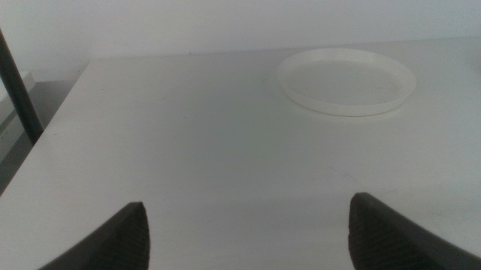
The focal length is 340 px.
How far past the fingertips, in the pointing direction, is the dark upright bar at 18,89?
0.279m.
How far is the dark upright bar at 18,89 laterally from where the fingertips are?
Left: 0.254m.
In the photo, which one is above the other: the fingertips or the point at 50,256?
The fingertips.
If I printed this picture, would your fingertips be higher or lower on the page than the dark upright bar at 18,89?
Lower.
